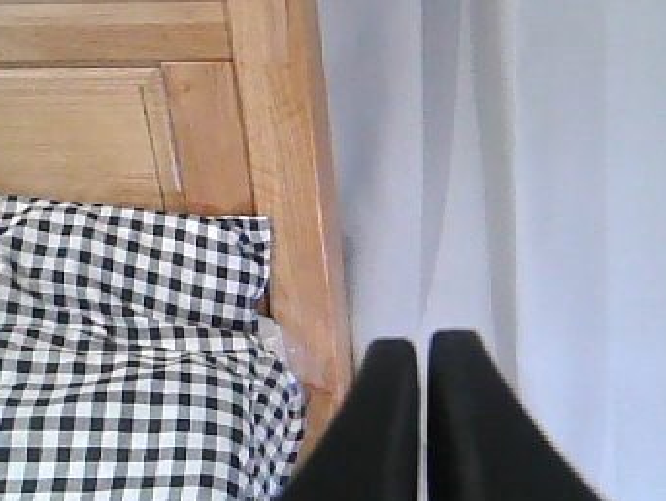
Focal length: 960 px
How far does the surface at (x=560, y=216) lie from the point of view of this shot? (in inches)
Approx. 35.1 inches.
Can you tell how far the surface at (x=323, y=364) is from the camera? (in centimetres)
Approx. 94.1 centimetres.
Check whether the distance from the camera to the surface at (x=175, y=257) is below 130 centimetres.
Yes.
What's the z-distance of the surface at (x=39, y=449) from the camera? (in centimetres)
Approx. 72.2 centimetres.
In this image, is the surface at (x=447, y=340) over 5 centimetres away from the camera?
Yes.
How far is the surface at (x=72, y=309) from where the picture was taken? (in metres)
Approx. 0.849 metres.
